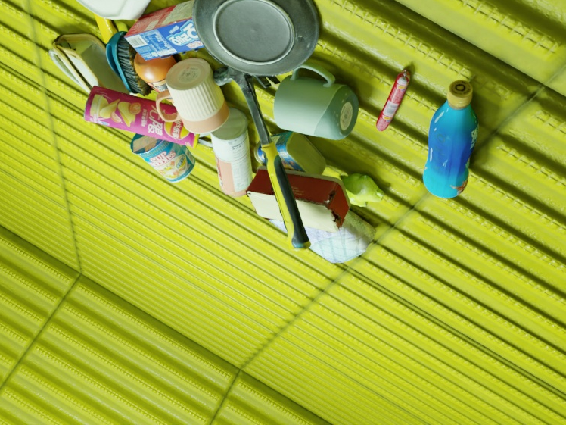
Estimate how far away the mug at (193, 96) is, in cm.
118.0
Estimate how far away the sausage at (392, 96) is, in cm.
98.5
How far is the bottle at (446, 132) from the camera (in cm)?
94.8
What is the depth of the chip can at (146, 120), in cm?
128.6
